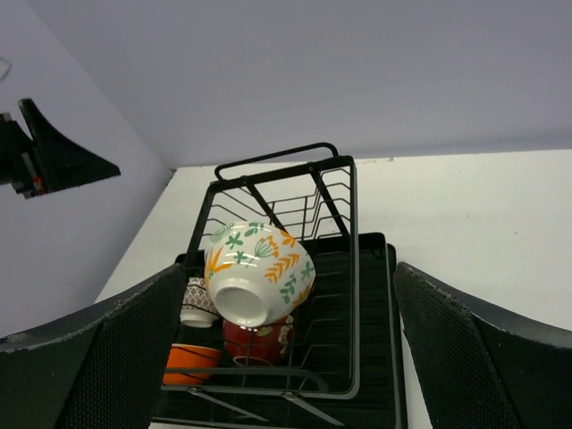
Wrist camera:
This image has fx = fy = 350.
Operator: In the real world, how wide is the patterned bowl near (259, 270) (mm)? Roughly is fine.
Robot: 102 millimetres
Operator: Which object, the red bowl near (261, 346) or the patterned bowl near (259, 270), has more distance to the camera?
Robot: the red bowl
